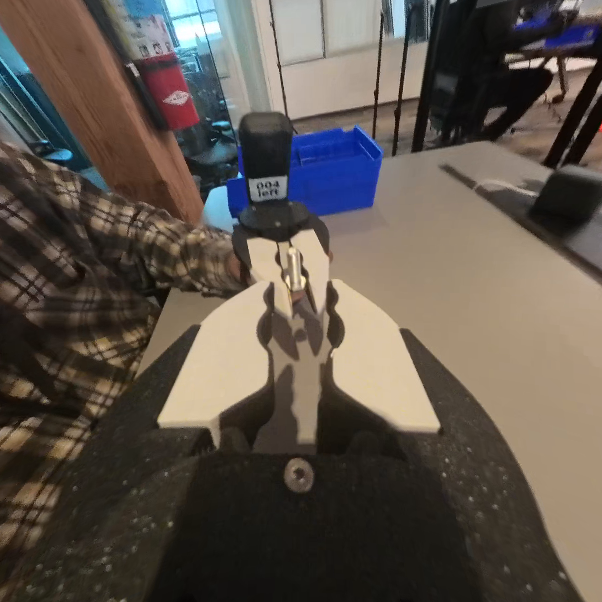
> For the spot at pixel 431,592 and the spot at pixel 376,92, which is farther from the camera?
Looks like the spot at pixel 376,92.
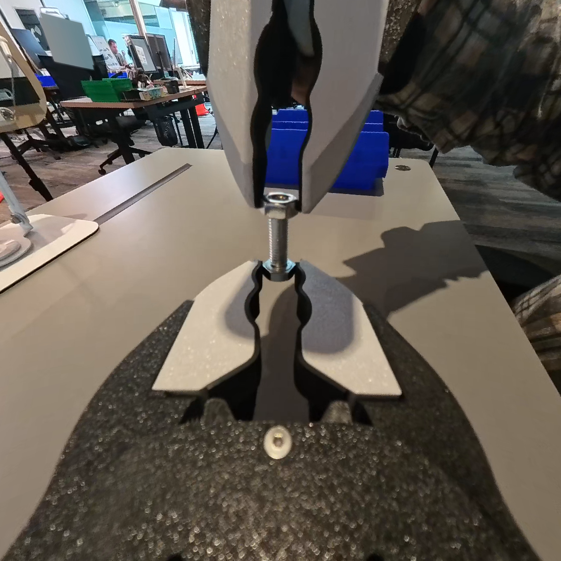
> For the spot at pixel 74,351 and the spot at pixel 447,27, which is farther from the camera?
Looks like the spot at pixel 74,351.
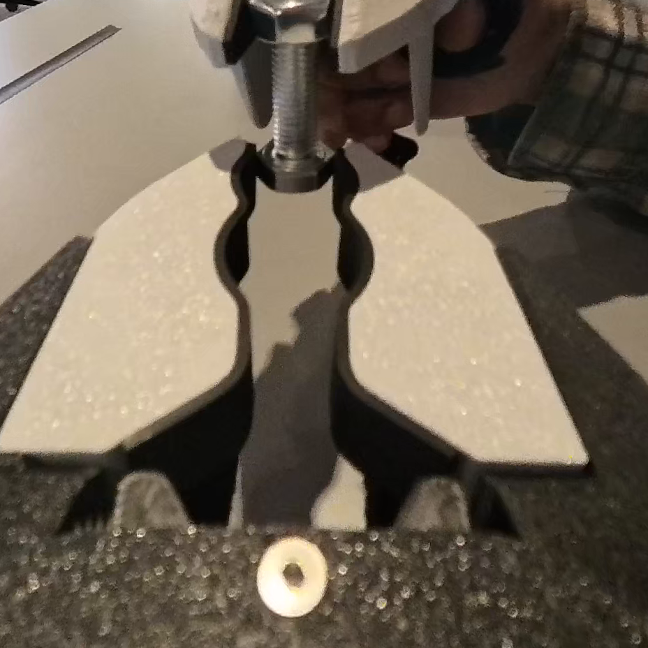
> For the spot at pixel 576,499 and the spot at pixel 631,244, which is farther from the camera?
Looks like the spot at pixel 631,244.
